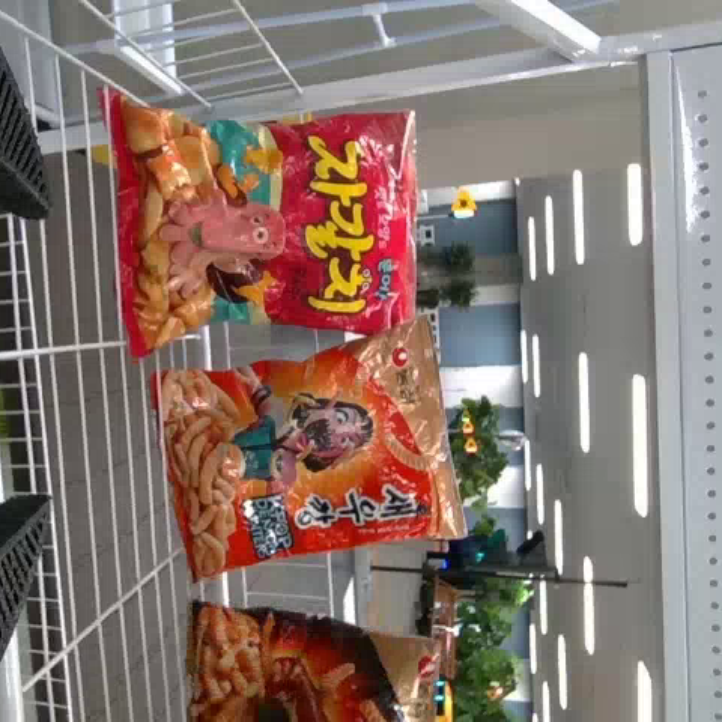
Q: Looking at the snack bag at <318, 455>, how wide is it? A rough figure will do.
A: 15cm
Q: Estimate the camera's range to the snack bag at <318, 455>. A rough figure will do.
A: 42cm.
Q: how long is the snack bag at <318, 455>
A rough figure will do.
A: Around 21cm, longest side.
